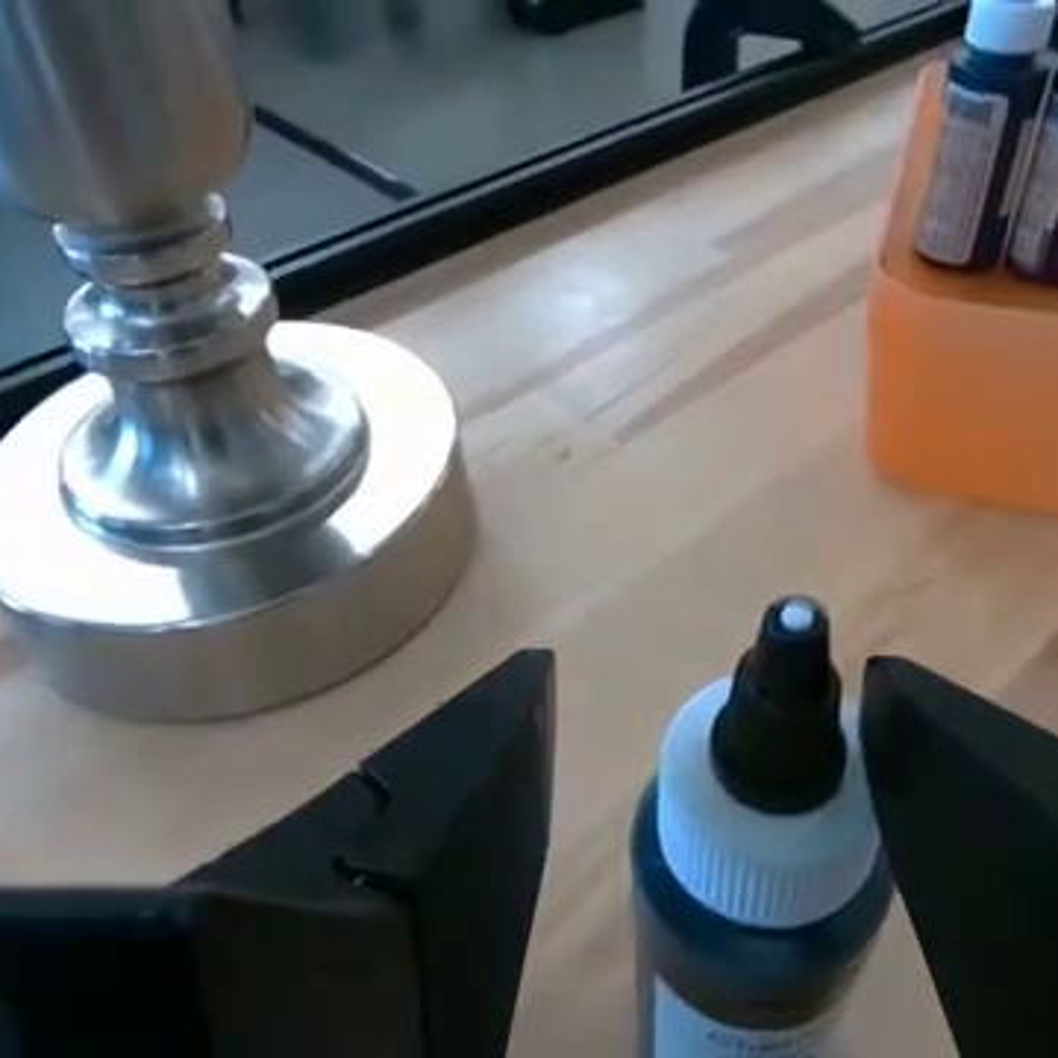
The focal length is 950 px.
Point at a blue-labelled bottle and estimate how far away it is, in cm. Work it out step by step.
Position in the image: (994, 60)
Opposite edges: (944, 123), (1033, 140)
Apparent size = √((1033 - 944)² + (140 - 123)²) = 91 px
Physical size ≈ 3.2 cm
Distance from the camera = focal length × physical size / apparent size = 950 × 3.2 / 91 = 33.4 cm
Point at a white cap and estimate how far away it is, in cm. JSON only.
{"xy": [771, 868], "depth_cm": 10.5}
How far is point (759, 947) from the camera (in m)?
0.109
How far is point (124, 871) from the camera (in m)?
0.203
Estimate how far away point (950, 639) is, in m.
0.248
